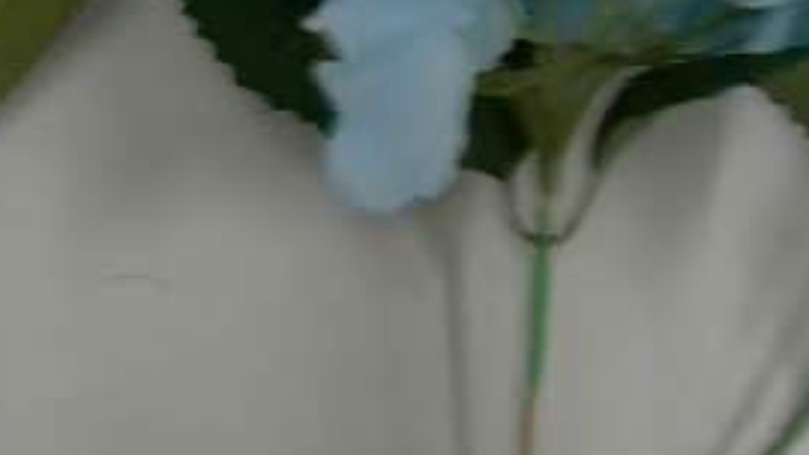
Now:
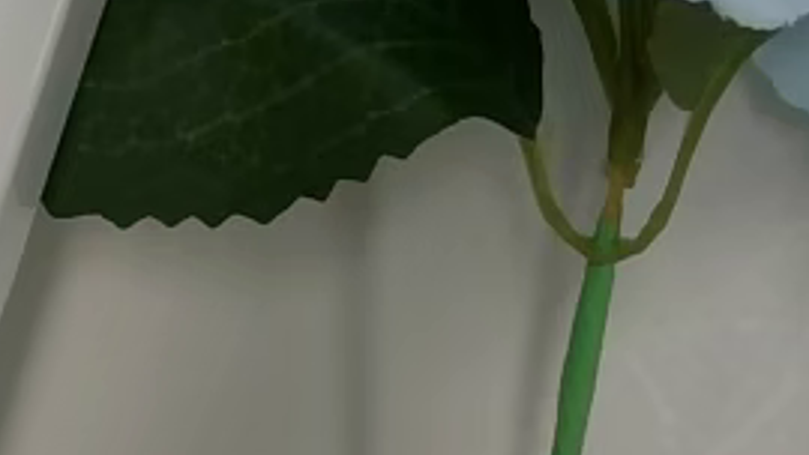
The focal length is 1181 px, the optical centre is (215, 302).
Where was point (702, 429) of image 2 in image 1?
out of view
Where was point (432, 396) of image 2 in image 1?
out of view
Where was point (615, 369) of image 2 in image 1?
out of view
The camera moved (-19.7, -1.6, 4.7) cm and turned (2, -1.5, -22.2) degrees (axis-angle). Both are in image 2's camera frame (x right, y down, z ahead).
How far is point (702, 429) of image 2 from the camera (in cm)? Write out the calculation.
Same point in image 1: out of view, so can't triangulate
Estimated depth ~ 20.0 cm
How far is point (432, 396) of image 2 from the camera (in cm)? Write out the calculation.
Same point in image 1: out of view, so can't triangulate
Estimated depth ~ 18.9 cm
